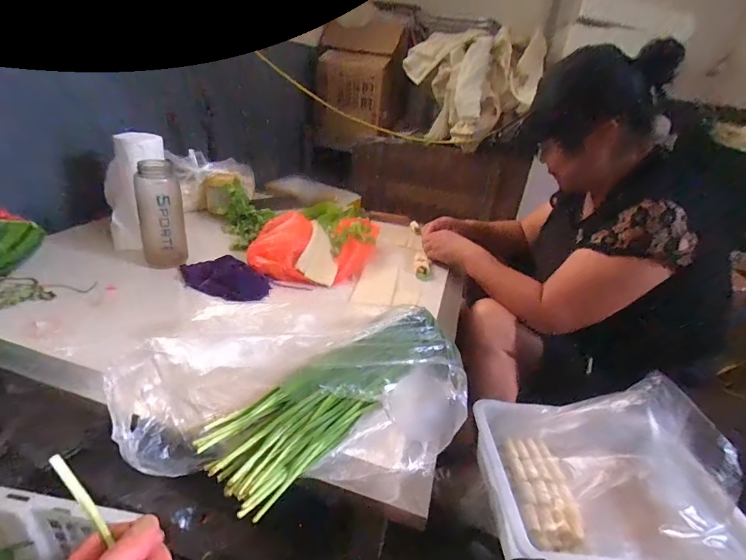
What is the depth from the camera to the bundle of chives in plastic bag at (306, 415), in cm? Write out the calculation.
Opposite edges: (224, 488), (430, 313)
Real size parallel to the image plane ~ 33.1 cm
Size in the image = sqrt((430 - 224)**2 + (488 - 313)**2) = 270 px
Focal length ~ 390 px
Depth = focal length * real size / size in the image = 390 * 33.1 / 270 = 47.8 cm
